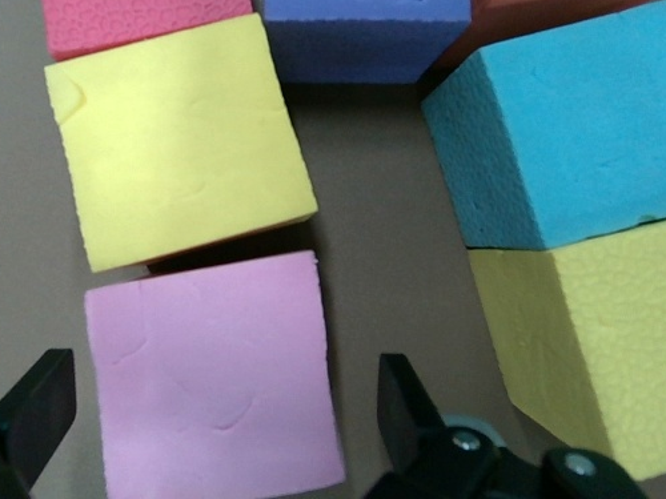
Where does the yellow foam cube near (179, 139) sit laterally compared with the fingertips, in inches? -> 0.5 in to the left
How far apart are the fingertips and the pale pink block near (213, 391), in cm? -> 3.1 cm
